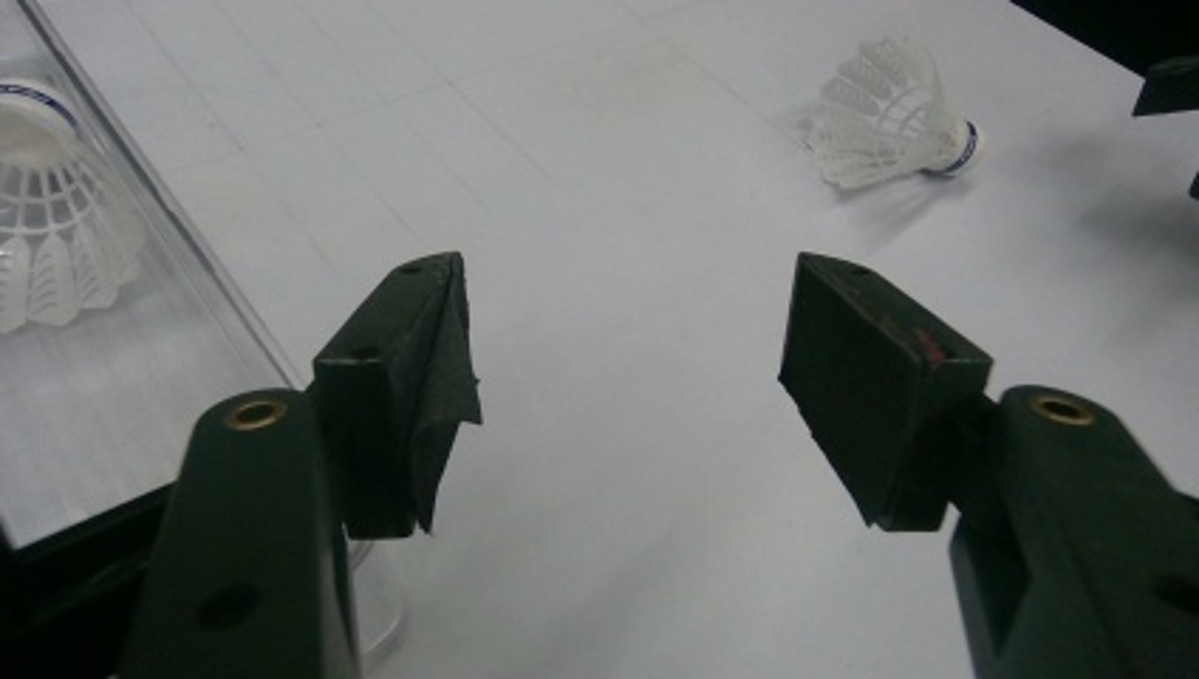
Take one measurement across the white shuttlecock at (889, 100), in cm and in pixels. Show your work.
Actual size: about 5.9 cm
Endpoints: (881, 40), (899, 172)
Apparent size = sqrt((899 - 881)^2 + (172 - 40)^2) = 133 px
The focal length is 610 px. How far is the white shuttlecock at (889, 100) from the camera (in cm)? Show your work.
Depth = focal length * actual size / apparent size = 610 * 5.9 / 133 = 27.1 cm
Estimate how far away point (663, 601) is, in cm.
16.4
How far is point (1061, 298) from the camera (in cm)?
26.7
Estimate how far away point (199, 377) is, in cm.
17.3
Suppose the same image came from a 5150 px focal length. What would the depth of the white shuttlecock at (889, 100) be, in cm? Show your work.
Depth = focal length * actual size / apparent size = 5150 * 5.9 / 133 = 228.5 cm
